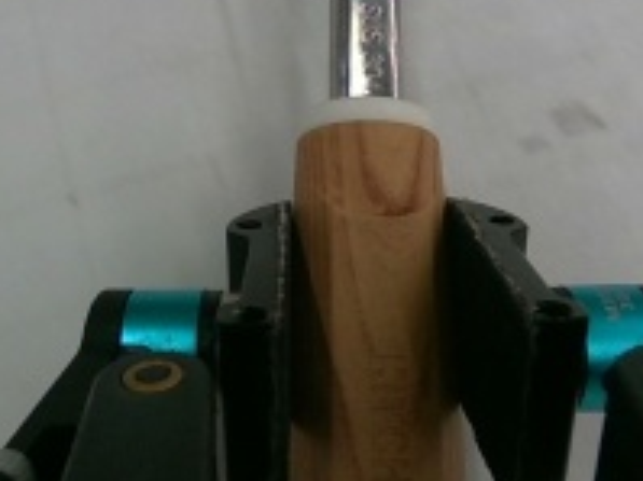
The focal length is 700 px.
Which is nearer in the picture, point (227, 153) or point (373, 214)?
point (373, 214)

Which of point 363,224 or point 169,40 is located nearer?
point 363,224

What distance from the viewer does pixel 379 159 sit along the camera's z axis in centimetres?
8.9

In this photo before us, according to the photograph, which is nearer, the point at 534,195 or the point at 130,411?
the point at 130,411

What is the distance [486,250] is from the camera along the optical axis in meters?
0.080

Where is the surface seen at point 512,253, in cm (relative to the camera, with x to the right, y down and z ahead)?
(2.1, 0.1, 7.9)

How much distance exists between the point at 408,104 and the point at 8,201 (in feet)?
0.223

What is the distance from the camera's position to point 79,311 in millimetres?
109

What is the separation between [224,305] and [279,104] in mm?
58

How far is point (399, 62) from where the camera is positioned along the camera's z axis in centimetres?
9.8

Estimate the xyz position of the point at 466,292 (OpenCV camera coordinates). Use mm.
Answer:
(17, 6, 85)

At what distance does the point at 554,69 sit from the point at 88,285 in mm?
89

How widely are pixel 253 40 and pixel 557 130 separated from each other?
0.183 feet

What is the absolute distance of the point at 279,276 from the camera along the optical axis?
0.077 metres

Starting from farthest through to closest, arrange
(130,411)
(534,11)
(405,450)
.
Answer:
(534,11) > (405,450) > (130,411)

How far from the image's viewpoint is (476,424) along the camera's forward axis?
82mm

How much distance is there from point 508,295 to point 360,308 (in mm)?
18

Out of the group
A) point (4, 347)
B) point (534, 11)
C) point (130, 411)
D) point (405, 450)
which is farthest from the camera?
point (534, 11)

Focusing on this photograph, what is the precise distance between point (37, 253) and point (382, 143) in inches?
2.36

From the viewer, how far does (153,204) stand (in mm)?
116

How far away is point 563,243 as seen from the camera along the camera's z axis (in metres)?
0.116

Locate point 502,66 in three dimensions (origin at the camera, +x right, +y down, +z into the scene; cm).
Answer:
(3.2, -3.1, 12.6)

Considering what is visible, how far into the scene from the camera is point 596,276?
0.114 meters
